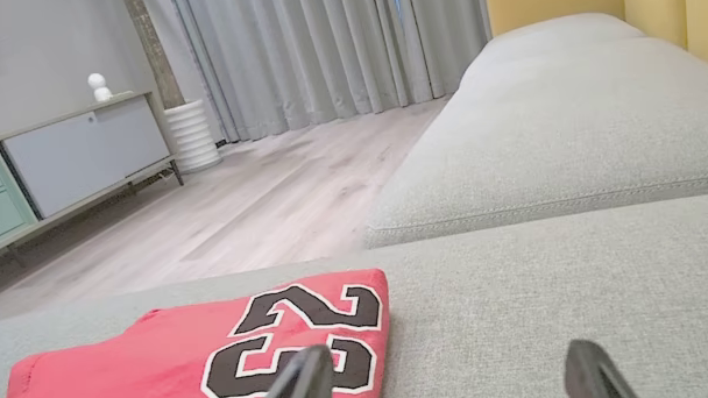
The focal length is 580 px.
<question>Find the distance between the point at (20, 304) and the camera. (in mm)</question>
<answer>Approximately 2027 millimetres.</answer>
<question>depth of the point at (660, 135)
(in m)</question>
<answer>Approximately 0.620 metres.</answer>
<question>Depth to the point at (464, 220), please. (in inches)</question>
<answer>Approximately 24.9 inches.</answer>
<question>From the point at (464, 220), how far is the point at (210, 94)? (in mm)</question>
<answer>Approximately 3881 millimetres.</answer>
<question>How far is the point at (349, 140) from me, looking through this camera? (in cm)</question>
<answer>Approximately 320.4 centimetres.</answer>
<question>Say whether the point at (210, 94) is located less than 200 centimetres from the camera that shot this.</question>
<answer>No.</answer>
